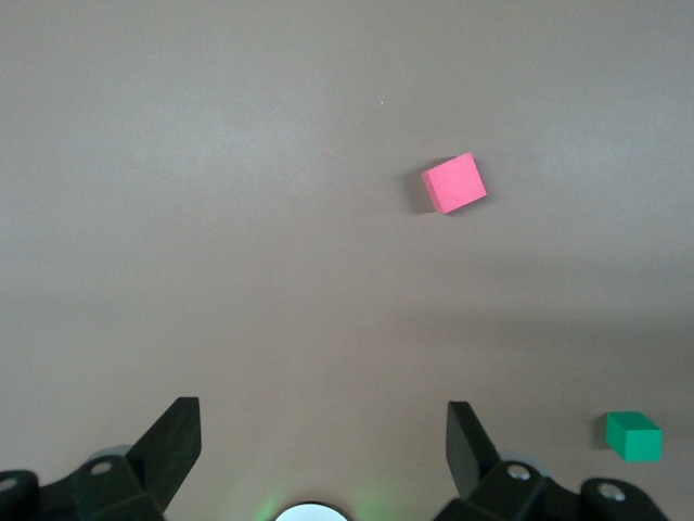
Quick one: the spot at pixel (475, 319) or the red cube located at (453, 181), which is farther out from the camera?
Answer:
The spot at pixel (475, 319)
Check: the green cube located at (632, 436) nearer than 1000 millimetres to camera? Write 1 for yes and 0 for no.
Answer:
1
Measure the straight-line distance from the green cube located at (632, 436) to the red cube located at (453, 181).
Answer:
Approx. 445 millimetres
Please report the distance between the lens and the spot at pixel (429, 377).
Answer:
Approx. 643 millimetres
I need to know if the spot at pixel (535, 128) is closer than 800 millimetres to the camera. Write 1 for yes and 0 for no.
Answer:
1
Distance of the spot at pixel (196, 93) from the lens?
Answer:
Approx. 588 millimetres
